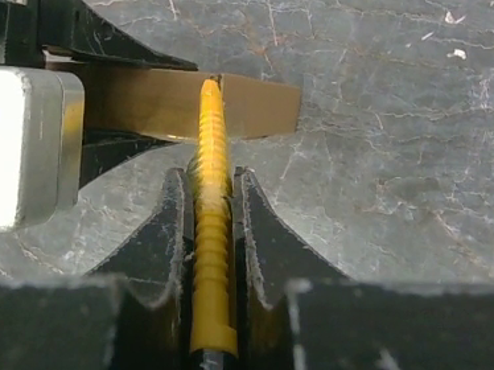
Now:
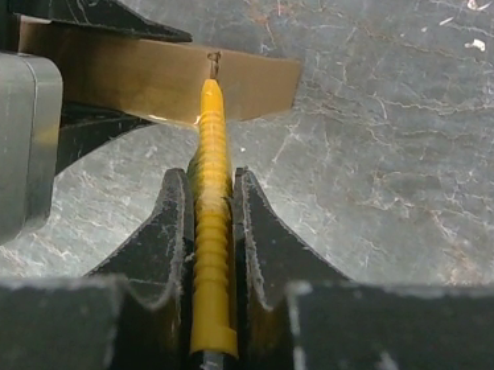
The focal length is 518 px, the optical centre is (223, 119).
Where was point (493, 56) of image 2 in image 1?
[474, 62]
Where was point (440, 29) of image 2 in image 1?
[423, 44]
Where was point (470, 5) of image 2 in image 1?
[448, 20]
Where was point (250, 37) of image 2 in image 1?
[250, 67]
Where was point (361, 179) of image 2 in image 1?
[364, 187]
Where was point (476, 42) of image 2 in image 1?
[457, 52]
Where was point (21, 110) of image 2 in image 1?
moved
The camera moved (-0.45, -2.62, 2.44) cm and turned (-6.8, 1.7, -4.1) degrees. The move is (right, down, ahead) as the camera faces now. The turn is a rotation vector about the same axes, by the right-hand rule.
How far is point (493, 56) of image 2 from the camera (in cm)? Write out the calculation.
Match in image 1: (474, 62)
Lens distortion: small
With the camera's turn undone = (474, 62) rotated by (6.8, -1.7, 4.1) degrees = (465, 18)
Disparity in y = 18 - 56 = -38 px
Pixels from centre = 18 - 119 = -101 px
Depth = (focal length × move down - pixels from centre × move ahead) / disparity = (518 × (-2.62) - (-101) × 2.44) / (-38) = (-1357.16 - (-246.44)) / (-38) = -1110.72 / (-38) = 29.2 cm
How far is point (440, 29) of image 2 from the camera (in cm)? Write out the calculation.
Match in image 1: (423, 44)
Lens distortion: small
With the camera's turn undone = (423, 44) rotated by (6.8, -1.7, 4.1) degrees = (417, -5)
Disparity in y = -5 - 29 = -34 px
Pixels from centre = -5 - 119 = -124 px
Depth = (focal length × move down - pixels from centre × move ahead) / disparity = (518 × (-2.62) - (-124) × 2.44) / (-34) = (-1357.16 - (-302.56)) / (-34) = -1054.6 / (-34) = 31.0 cm
